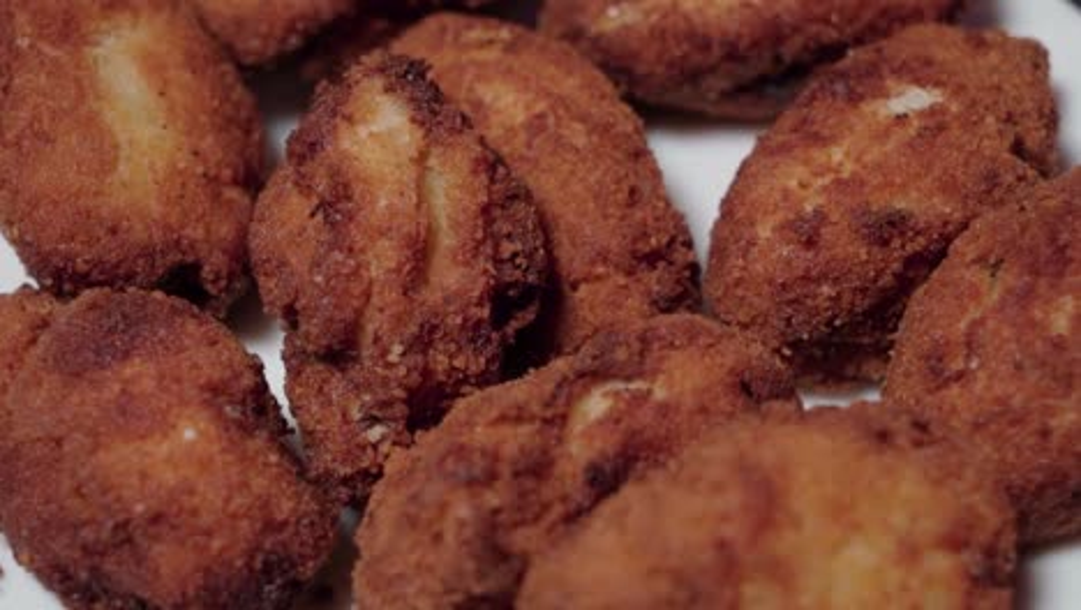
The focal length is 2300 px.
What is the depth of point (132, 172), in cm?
40.8
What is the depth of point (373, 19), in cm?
44.7
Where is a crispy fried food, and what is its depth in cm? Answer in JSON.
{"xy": [391, 264], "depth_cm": 37.7}
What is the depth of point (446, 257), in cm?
38.2
